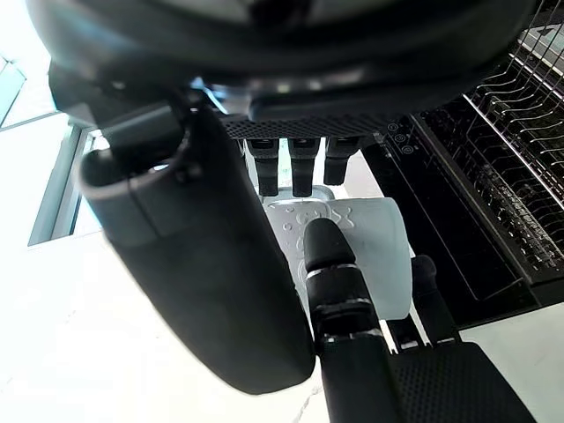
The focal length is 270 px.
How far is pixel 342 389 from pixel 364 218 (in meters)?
0.082

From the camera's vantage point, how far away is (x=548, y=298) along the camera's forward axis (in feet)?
0.829

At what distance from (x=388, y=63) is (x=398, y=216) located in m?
0.109

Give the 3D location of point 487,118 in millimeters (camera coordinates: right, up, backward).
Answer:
(314, 152, -410)

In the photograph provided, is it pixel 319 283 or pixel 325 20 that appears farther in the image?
pixel 319 283

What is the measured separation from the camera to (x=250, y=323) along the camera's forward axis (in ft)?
0.206

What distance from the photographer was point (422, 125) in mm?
391

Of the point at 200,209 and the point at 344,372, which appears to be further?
the point at 344,372

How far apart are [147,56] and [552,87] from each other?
1.902 ft

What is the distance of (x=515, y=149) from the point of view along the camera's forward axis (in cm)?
37.7

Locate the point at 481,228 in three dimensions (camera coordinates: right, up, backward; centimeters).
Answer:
(23.4, -1.4, -31.8)

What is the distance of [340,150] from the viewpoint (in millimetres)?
131

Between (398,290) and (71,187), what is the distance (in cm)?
159.0

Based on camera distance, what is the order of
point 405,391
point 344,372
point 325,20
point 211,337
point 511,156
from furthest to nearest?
1. point 511,156
2. point 405,391
3. point 344,372
4. point 211,337
5. point 325,20

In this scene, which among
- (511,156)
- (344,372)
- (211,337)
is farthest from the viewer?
(511,156)

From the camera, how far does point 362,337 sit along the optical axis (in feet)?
0.303

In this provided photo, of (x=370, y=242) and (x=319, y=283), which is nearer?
(x=319, y=283)

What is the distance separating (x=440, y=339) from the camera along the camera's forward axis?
0.147 m

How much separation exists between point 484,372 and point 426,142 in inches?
13.17

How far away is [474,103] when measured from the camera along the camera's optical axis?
0.427m

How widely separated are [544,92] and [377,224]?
47.2cm

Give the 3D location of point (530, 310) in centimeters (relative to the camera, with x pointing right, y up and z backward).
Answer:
(23.3, -8.9, -25.1)

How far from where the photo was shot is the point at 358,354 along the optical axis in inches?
3.54
